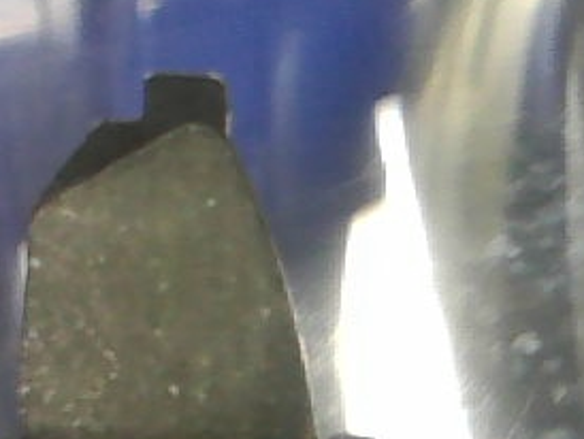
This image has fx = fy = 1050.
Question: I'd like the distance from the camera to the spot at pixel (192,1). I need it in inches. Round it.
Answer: Approx. 22 inches.

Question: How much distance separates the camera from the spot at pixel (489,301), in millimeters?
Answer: Approx. 461 millimeters.

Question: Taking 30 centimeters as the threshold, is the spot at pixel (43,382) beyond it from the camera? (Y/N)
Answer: N.

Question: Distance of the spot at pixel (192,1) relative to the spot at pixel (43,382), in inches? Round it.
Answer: Approx. 19 inches.

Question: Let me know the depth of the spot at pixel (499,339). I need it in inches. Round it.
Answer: Approx. 18 inches.

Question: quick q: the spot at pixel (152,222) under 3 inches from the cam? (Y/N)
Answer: N.

